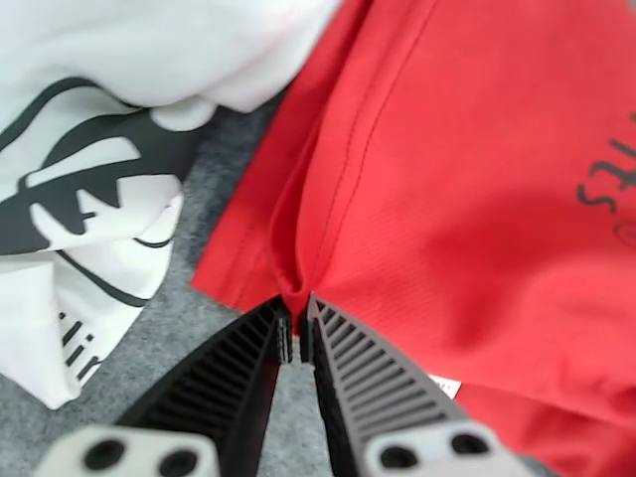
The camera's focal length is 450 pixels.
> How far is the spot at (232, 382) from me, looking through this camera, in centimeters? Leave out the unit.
9
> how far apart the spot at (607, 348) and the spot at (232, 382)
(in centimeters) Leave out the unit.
13
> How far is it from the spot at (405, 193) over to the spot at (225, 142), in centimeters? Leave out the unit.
6
